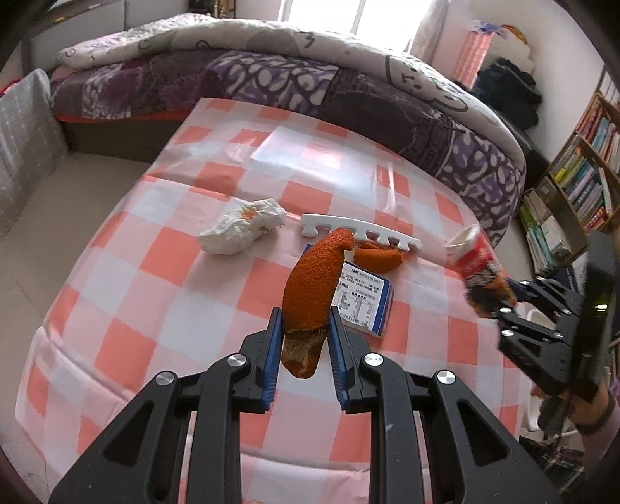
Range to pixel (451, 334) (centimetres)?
Approximately 22.9 centimetres.

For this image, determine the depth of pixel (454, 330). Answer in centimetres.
Approximately 23.3 centimetres.

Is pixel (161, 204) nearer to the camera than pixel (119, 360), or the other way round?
Pixel (119, 360).

